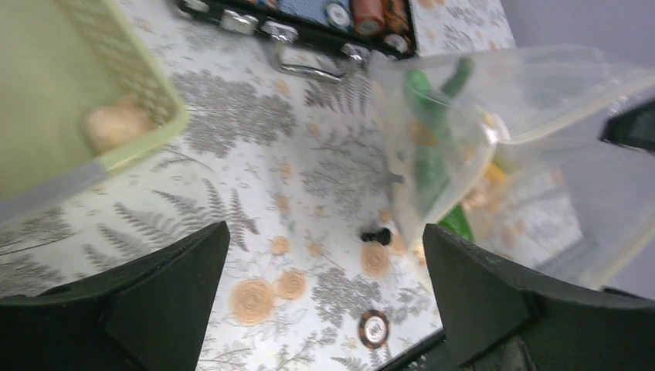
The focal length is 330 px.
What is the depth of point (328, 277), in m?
0.345
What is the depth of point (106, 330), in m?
0.069
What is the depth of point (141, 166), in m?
0.280
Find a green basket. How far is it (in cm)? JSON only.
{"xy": [78, 62], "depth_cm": 27.1}
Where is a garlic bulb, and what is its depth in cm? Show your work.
Location: (119, 123)
Endpoints: (88, 137), (142, 110)
Size in the image = sqrt((142 - 88)^2 + (137 - 110)^2) = 60 px
Actual size: about 4.1 cm
Depth = focal length * actual size / size in the image = 330 * 4.1 / 60 = 22.5 cm
